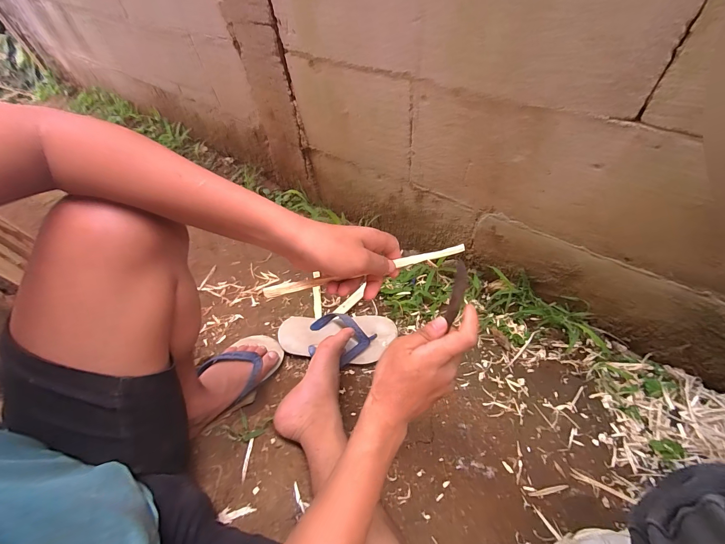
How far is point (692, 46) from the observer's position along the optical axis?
309 millimetres

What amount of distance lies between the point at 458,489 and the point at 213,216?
0.50 metres

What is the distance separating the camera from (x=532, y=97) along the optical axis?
1.374 feet

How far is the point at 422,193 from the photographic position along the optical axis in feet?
2.19

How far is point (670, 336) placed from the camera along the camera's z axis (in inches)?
20.83

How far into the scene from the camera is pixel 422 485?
1.602ft

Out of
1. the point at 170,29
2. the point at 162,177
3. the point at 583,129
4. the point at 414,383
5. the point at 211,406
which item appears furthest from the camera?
the point at 170,29

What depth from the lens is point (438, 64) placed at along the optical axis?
18.54 inches

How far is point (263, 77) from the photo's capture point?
73.6 centimetres

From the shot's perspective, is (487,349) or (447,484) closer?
(447,484)

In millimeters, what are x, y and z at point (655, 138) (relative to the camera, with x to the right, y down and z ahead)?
(337, -153, 372)

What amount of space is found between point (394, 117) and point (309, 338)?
46.0 centimetres

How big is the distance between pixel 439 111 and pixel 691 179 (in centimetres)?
33.0

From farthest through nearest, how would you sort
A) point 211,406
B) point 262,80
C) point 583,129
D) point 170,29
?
1. point 170,29
2. point 262,80
3. point 211,406
4. point 583,129

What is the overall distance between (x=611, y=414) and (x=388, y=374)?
0.46 meters

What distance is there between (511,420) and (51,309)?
0.62m

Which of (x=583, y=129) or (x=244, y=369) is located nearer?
(x=583, y=129)

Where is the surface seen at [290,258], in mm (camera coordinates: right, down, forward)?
(-69, -13, 310)

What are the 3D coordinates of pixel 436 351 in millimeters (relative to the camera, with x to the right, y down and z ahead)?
(74, 79, 322)

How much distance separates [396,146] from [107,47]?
129.0cm

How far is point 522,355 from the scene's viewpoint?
0.62m

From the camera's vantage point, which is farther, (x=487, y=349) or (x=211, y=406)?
(x=487, y=349)

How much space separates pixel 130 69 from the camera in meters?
1.19
